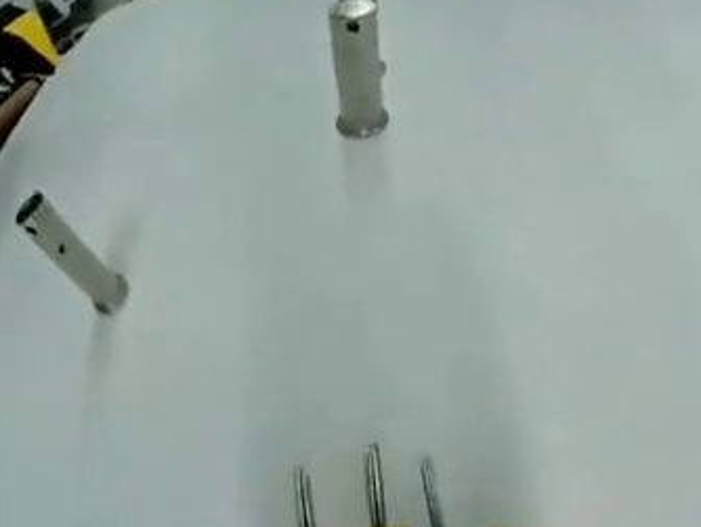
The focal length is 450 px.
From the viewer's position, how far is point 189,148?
0.23 metres

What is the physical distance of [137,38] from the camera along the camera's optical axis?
0.36 m

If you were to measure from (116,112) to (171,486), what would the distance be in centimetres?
25.6

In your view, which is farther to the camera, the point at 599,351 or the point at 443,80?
the point at 443,80

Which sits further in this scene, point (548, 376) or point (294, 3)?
point (294, 3)

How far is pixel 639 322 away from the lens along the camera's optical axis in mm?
140

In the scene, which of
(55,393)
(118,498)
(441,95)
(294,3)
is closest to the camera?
(118,498)

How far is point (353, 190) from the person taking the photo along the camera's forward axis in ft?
0.63

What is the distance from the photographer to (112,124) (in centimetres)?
26.5

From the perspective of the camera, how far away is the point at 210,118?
242 millimetres

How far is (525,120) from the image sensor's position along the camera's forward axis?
0.21 meters

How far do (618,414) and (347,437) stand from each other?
0.09 m

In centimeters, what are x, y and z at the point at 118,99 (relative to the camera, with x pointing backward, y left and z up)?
(-28.5, 17.6, 12.7)

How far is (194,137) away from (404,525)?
0.22 meters

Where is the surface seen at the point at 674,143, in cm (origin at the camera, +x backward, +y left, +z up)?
(-19.3, -17.3, 7.6)

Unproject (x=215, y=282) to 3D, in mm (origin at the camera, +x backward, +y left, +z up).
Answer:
(-175, 55, -6)

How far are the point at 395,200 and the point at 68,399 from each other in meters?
0.17

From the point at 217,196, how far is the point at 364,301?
0.09 metres

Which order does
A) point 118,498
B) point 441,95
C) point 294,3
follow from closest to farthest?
point 118,498 → point 441,95 → point 294,3

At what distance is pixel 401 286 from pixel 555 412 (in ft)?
0.23

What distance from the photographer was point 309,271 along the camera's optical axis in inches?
6.72

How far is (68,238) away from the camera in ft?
0.47
